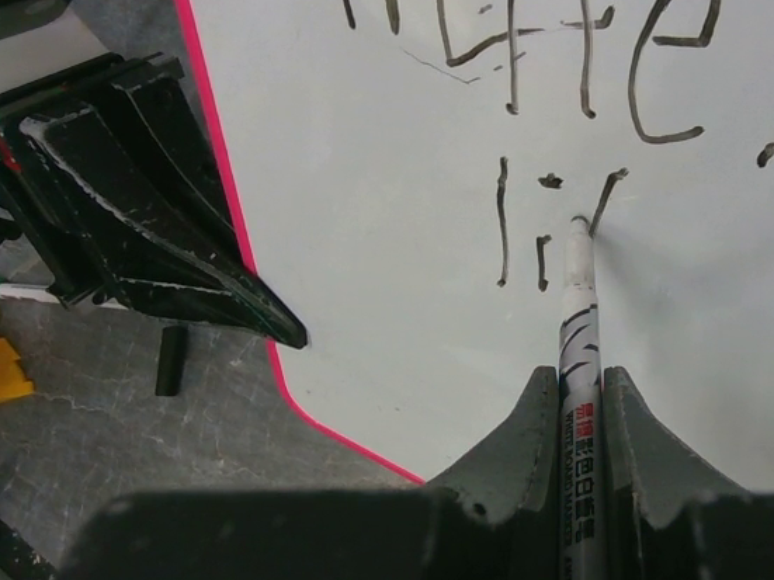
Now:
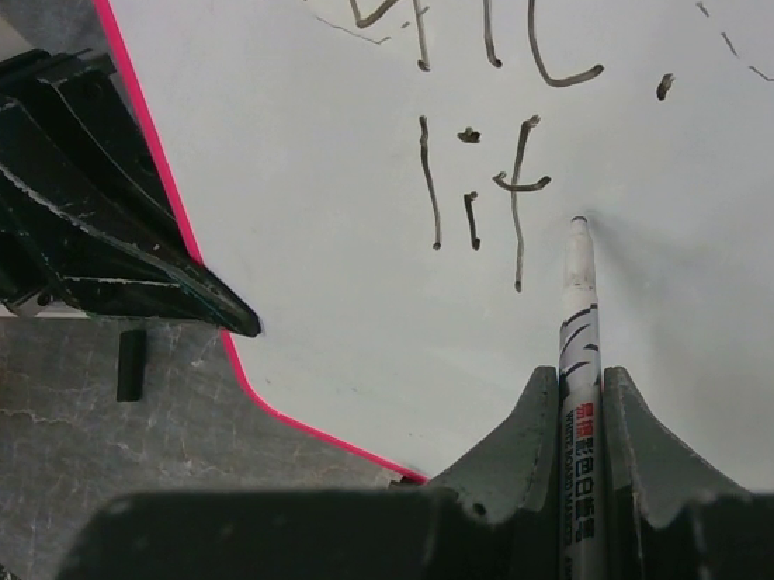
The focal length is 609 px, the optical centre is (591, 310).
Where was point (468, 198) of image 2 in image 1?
[541, 241]
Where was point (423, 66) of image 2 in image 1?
[511, 110]
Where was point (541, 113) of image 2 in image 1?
[630, 166]
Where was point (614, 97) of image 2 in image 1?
[711, 159]
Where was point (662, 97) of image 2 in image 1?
[762, 164]
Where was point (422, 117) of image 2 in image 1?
[503, 158]
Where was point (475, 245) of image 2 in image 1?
[542, 285]
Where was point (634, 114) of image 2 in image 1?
[729, 177]
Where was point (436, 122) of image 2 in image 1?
[517, 165]
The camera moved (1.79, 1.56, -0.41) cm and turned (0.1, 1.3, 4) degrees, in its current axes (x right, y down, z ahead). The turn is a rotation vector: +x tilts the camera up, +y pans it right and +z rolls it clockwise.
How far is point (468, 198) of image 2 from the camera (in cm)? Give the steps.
Same point in image 1: (541, 241)
Lens distortion: small
Corrected for the turn = (541, 241) rotated by (-0.1, -1.3, -4) degrees = (522, 246)
Parallax in x = 522 - 468 = 54 px
Pixels from centre = 522 - 591 = -69 px
Depth = (focal length * move right - pixels from centre * move ahead) / parallax = (609 * 1.79 - (-69) * (-0.41)) / 54 = (1090.11 - 28.29) / 54 = 1061.82 / 54 = 19.7 cm
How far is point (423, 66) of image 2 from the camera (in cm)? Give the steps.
Same point in image 1: (511, 110)
Lens distortion: small
Corrected for the turn = (511, 110) rotated by (-0.1, -1.3, -4) degrees = (483, 117)
Parallax in x = 483 - 423 = 60 px
Pixels from centre = 483 - 591 = -108 px
Depth = (focal length * move right - pixels from centre * move ahead) / parallax = (609 * 1.79 - (-108) * (-0.41)) / 60 = (1090.11 - 44.28) / 60 = 1045.83 / 60 = 17.4 cm
